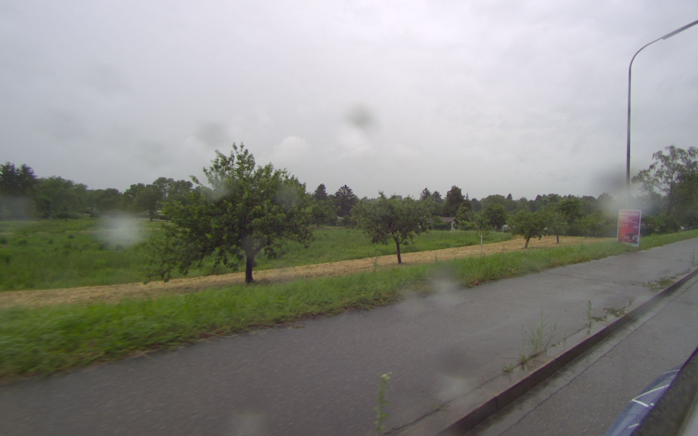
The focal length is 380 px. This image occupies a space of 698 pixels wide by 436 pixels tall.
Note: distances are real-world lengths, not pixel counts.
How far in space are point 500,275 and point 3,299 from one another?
63.6 feet

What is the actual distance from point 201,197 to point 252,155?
296cm

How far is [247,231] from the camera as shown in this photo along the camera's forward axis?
606 inches

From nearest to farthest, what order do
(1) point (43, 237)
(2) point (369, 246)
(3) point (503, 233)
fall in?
(2) point (369, 246) → (1) point (43, 237) → (3) point (503, 233)

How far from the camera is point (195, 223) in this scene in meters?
15.6

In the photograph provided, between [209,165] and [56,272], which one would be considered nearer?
[209,165]

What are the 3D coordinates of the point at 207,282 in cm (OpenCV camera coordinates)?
(-753, 332, 1997)

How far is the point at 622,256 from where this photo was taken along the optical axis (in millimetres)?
12673

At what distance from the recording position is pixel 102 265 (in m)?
26.1

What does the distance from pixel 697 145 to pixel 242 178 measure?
8219cm

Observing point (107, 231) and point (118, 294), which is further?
point (107, 231)

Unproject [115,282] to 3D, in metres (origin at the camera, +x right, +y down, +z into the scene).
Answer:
(-14.48, 3.83, 23.09)

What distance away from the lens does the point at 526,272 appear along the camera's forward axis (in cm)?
852

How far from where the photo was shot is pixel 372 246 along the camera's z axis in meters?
44.0

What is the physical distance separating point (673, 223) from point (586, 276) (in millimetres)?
73313

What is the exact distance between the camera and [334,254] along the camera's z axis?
125 feet

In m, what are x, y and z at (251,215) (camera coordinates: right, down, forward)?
(-3.78, -0.09, 14.54)

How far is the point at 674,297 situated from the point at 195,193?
52.1ft

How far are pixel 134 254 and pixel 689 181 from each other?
265ft

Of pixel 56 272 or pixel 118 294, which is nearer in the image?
pixel 118 294

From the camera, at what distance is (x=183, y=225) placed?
16531 millimetres

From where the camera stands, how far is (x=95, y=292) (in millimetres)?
18048

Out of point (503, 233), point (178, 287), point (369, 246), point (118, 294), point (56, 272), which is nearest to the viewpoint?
point (118, 294)
